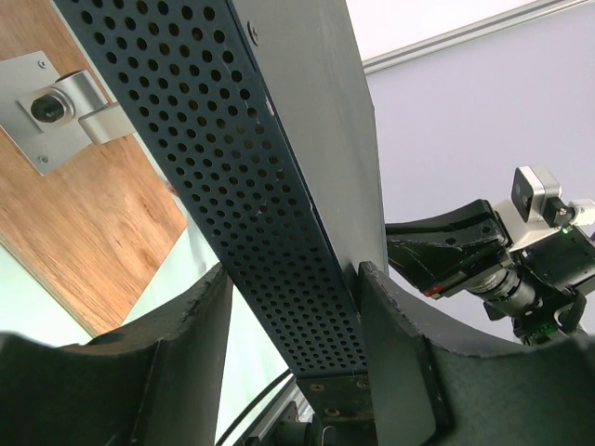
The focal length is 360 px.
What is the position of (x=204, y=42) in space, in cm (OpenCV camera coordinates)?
(-2.4, -4.5, 8.9)

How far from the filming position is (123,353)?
0.059 m

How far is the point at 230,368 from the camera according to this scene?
0.596 meters

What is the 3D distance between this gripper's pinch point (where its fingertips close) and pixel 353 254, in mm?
26

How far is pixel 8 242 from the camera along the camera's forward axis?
30.8 cm

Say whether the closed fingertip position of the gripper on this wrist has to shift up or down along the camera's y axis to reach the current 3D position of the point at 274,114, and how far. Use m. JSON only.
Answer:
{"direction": "up", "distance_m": 0.048}

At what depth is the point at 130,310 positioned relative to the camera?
41.9 centimetres

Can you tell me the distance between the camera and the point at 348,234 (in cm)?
15.4

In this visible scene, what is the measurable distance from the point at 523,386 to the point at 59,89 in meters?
0.393

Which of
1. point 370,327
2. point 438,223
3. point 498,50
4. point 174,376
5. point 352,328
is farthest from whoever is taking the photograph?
point 498,50

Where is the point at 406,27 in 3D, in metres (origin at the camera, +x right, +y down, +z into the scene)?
(0.251, -0.470, 0.854)

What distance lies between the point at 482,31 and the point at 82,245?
3.018 ft

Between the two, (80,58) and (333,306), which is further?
(80,58)

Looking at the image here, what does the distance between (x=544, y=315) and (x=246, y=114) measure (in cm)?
41.9

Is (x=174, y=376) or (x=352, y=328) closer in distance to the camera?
(x=174, y=376)

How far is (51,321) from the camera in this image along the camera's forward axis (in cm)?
33.5

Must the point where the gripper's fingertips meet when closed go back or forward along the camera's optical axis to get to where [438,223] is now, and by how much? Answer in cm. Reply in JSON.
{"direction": "forward", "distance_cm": 22.0}

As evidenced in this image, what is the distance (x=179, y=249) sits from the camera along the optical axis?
53.8cm

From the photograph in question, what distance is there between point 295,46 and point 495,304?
1.191 feet

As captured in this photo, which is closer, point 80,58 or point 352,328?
point 352,328

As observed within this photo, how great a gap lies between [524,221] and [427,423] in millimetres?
328

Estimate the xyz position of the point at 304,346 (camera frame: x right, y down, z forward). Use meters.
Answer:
(0.002, 0.053, 0.160)

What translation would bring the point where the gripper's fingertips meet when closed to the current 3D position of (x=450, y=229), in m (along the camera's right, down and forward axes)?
(0.151, -0.014, 0.212)

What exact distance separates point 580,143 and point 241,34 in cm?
95.2

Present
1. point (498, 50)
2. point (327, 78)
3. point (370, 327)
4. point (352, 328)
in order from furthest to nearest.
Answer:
point (498, 50) → point (327, 78) → point (352, 328) → point (370, 327)

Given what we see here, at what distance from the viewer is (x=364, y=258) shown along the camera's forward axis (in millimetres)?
182

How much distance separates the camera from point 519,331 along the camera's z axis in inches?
15.89
